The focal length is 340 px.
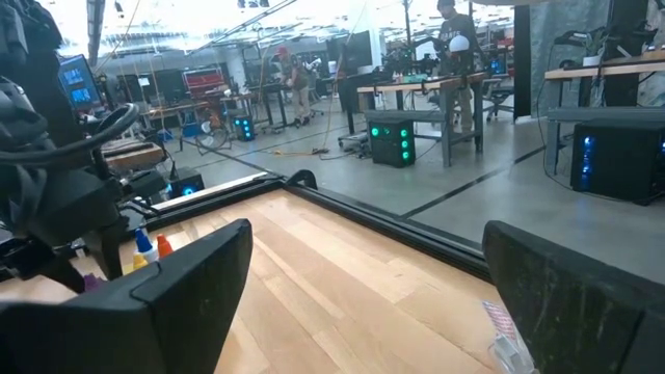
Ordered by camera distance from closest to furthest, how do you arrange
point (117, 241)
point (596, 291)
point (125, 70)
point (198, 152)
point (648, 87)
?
1. point (596, 291)
2. point (117, 241)
3. point (648, 87)
4. point (125, 70)
5. point (198, 152)

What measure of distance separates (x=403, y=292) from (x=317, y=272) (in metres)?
0.119

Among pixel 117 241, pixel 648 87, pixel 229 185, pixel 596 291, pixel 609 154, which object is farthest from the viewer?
pixel 648 87

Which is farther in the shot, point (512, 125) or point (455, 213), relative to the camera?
point (512, 125)

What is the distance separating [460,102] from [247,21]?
3005 millimetres

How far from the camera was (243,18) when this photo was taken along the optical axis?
4.509 metres

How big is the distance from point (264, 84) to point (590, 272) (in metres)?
5.050

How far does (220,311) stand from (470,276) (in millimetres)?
356

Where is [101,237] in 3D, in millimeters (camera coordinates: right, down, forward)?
(-207, 44, 298)

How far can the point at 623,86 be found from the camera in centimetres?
258.5

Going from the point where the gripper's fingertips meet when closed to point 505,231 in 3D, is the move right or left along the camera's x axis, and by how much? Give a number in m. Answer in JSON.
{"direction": "right", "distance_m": 0.039}

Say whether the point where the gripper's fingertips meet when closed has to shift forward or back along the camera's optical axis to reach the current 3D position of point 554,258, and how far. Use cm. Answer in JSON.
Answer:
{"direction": "back", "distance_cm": 3.2}

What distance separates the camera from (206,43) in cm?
440.5

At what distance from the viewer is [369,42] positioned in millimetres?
4432

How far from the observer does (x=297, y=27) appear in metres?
4.667

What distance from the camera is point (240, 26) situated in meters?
4.505

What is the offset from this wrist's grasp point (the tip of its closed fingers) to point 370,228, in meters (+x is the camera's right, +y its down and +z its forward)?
(0.049, 0.044, 0.427)

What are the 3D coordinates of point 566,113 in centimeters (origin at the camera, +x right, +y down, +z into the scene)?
(175.8, -56.3, 250.9)

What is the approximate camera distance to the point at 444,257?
415 millimetres

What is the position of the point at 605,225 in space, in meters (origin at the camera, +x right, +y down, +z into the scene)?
(1.516, 0.208, 1.856)

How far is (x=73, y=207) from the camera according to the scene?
0.822 feet

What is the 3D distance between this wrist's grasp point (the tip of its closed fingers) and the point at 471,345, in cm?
24.4

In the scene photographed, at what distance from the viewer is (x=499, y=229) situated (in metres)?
0.098

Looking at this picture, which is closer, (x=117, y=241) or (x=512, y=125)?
(x=117, y=241)

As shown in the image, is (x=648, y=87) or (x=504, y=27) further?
(x=504, y=27)

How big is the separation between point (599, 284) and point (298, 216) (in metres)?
0.583

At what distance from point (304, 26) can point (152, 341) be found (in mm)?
5155
